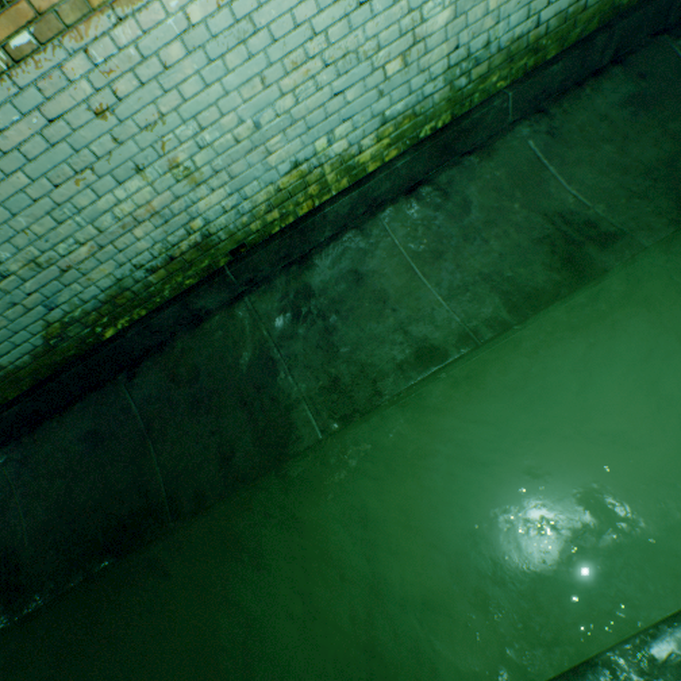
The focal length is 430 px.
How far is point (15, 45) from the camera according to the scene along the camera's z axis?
6.80 ft

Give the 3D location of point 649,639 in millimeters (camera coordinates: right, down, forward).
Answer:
(1346, 1321, 1945)

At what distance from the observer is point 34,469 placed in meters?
3.37

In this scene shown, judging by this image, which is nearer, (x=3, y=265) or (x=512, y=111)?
(x=3, y=265)

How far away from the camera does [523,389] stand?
288 cm

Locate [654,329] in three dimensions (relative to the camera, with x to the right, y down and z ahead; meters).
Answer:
(1.93, -0.06, 2.86)

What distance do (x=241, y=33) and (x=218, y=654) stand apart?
3.65 m

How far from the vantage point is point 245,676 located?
7.84 feet

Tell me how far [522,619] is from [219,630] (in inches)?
69.5

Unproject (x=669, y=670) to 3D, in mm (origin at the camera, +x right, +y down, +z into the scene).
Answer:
(1378, 1400, 1867)

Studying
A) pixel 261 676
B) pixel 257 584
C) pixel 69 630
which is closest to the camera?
pixel 261 676

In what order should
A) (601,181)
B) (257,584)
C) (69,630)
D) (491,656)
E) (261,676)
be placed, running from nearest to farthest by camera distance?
1. (491,656)
2. (261,676)
3. (257,584)
4. (69,630)
5. (601,181)

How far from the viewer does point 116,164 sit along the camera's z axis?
8.60 feet

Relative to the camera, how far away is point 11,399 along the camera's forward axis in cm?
336

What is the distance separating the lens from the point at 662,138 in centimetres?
344

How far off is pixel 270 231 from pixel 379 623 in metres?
2.77

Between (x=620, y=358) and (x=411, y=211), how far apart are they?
178cm

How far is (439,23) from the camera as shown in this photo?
2.98 m

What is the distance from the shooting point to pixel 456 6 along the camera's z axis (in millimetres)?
2958

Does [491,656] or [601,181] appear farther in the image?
[601,181]

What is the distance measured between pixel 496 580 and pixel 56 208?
3.38m

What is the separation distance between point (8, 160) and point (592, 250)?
3.69 metres

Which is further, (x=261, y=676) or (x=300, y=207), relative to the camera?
(x=300, y=207)
